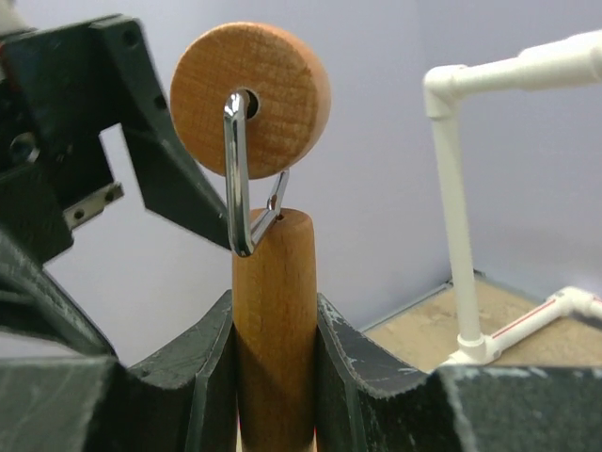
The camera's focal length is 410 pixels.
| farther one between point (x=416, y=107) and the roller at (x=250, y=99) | Point (x=416, y=107). |
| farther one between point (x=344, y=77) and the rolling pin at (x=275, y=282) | Point (x=344, y=77). |
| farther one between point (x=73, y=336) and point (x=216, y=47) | Point (x=73, y=336). |
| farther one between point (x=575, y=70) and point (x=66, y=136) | Point (x=575, y=70). |
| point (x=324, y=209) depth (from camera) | 70 cm. |
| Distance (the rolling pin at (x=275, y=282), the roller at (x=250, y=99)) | 4 cm. |
